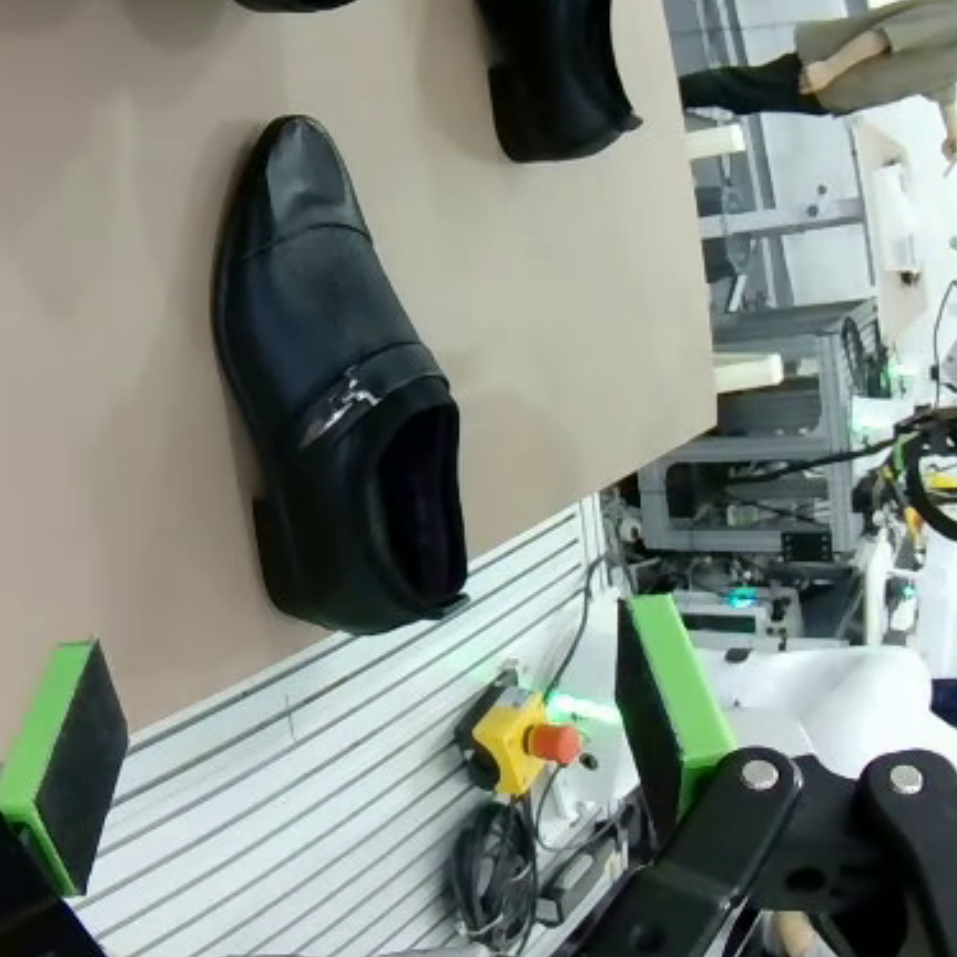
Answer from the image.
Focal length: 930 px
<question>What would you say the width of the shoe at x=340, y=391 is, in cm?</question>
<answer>9.9</answer>
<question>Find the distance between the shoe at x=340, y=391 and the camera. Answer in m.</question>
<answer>0.441</answer>
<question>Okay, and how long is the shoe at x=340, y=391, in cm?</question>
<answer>26.8</answer>
